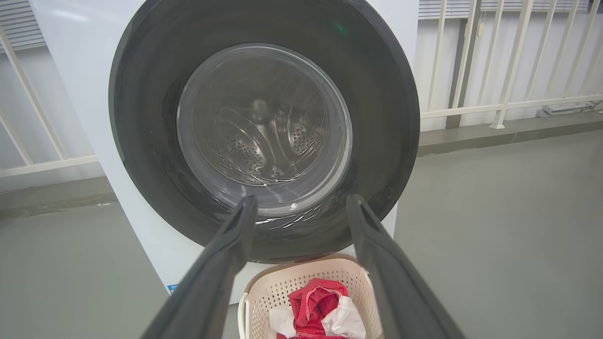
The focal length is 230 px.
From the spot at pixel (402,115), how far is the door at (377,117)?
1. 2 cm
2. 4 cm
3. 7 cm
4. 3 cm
2
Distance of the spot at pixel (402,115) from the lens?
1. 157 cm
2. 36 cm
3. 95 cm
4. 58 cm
2
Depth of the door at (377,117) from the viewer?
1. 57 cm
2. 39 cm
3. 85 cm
2
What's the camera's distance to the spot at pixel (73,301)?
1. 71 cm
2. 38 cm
1
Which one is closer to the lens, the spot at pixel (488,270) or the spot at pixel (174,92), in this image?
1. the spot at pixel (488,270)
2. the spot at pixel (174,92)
2
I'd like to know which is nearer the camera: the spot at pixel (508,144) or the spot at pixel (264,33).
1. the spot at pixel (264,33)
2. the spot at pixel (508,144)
1
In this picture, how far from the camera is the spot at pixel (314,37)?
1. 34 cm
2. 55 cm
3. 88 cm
1
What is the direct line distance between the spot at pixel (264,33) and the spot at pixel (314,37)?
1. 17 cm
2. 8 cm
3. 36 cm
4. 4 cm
2
